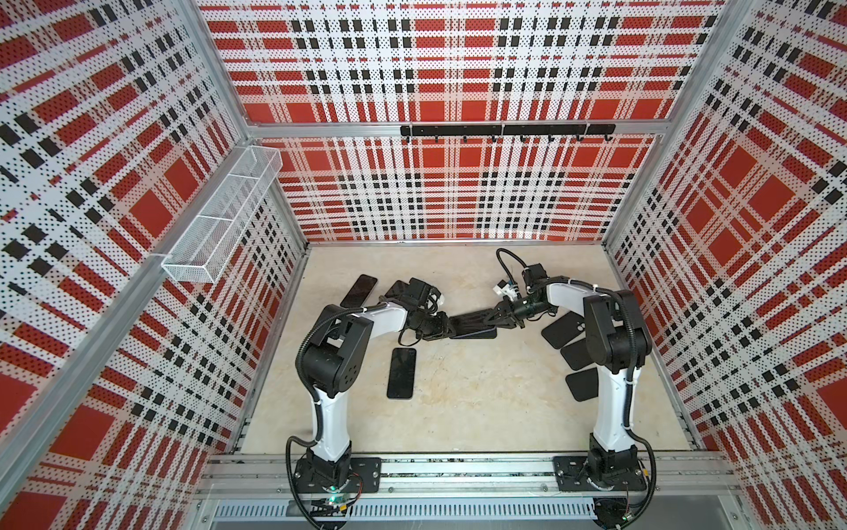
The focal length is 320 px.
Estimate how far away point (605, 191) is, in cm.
110.7
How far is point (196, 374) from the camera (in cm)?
73.6
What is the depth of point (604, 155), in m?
1.000
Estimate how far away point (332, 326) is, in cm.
55.1
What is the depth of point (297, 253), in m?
1.259
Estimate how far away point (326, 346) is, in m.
0.554
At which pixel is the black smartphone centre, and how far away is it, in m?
(400, 385), 0.883 m
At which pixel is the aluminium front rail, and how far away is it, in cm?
(446, 487), 74.2 cm
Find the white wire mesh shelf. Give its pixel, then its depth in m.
(200, 255), 0.692 m
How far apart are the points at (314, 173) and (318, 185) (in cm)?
4.4
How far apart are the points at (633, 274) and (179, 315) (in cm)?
130.7
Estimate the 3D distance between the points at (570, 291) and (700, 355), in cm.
45.9
